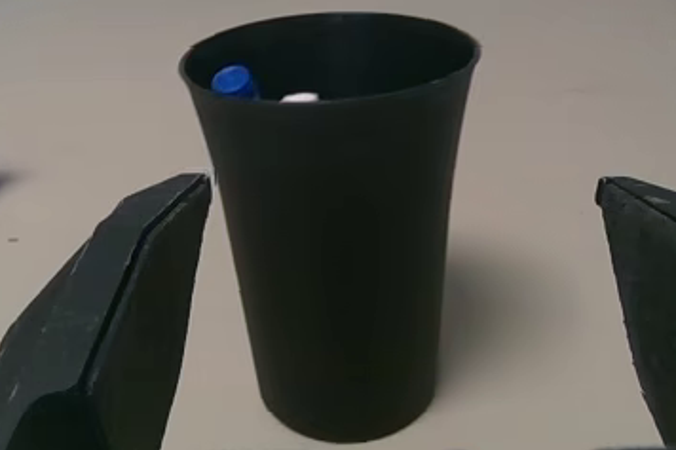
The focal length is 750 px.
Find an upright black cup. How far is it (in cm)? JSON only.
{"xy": [337, 225], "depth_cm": 19.3}
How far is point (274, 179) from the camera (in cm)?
18.7
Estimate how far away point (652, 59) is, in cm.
54.1
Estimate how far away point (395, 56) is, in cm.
24.2
